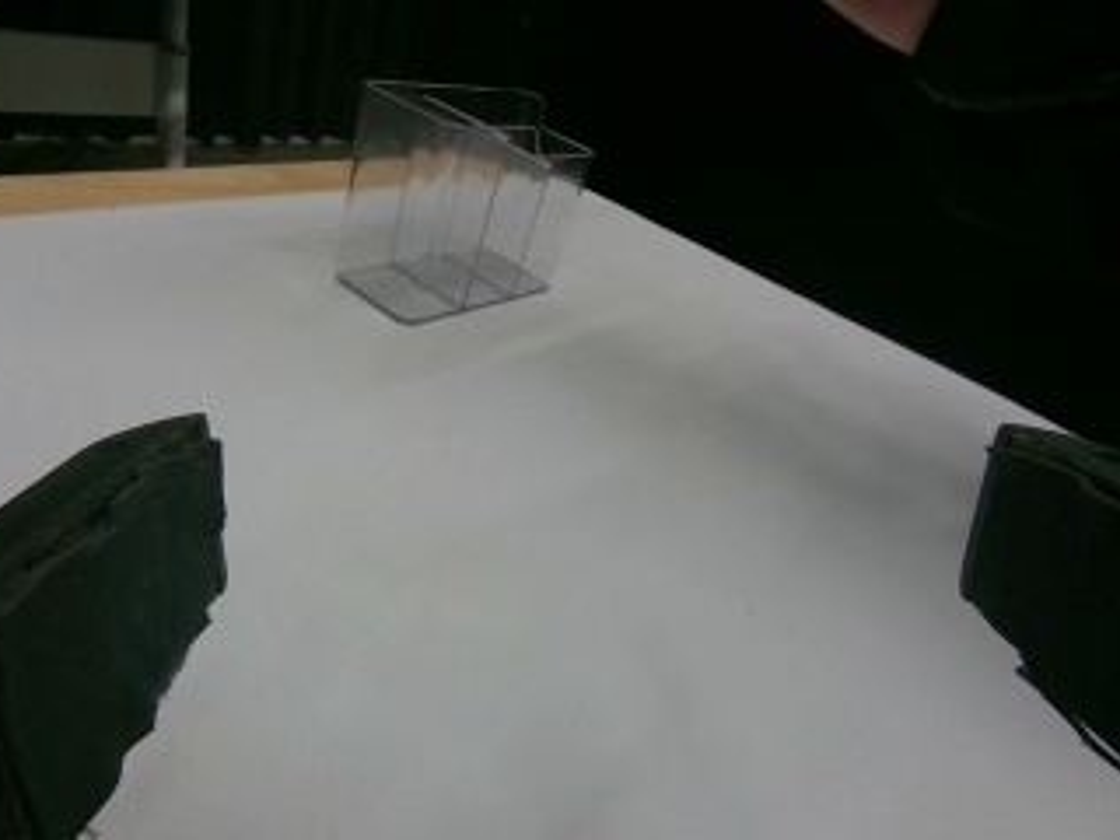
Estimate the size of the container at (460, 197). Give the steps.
Physical span ≈ 13.1 cm
Edges: (445, 316), (482, 88)
Apparent span = √((482 − 445)² + (316 − 88)²) = 231 px
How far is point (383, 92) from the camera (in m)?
0.343
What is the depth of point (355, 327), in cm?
37.1
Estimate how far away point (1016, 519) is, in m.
0.082
